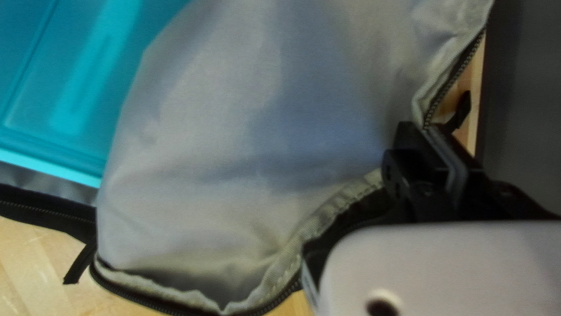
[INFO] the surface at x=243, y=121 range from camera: 15 cm
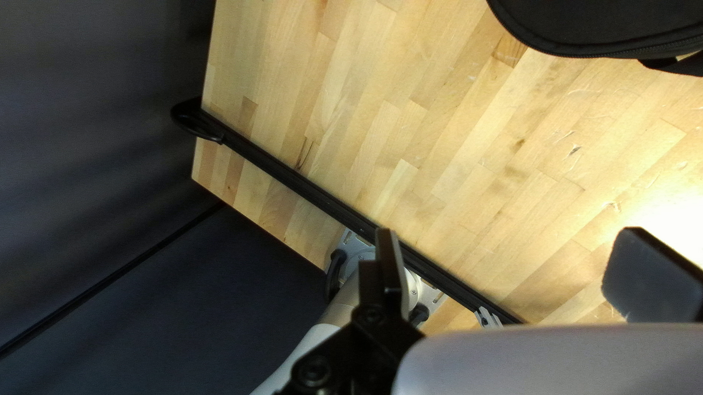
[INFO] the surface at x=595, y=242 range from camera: 45 cm
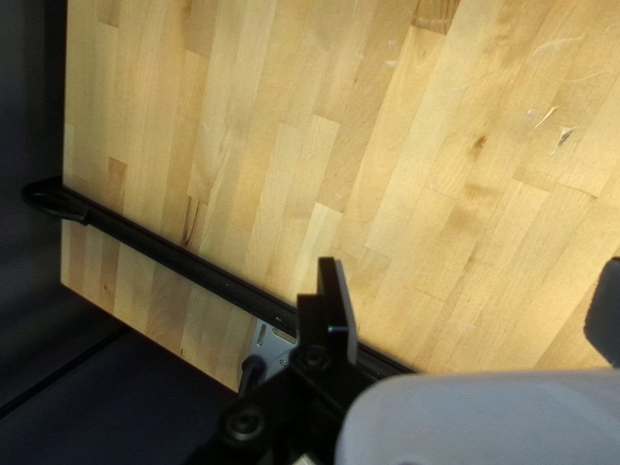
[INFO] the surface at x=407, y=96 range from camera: 36 cm
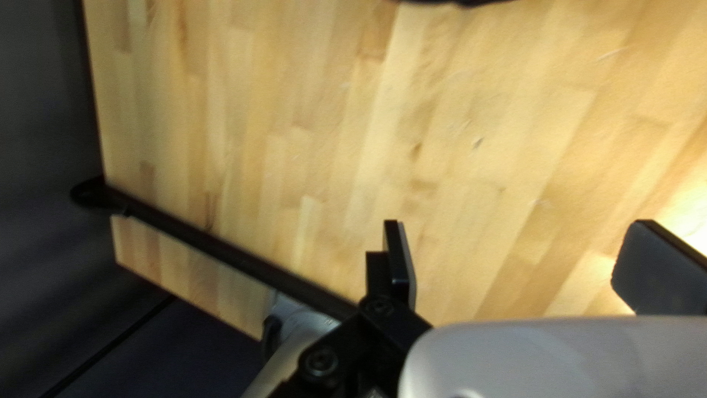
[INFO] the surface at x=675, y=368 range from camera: 7 cm
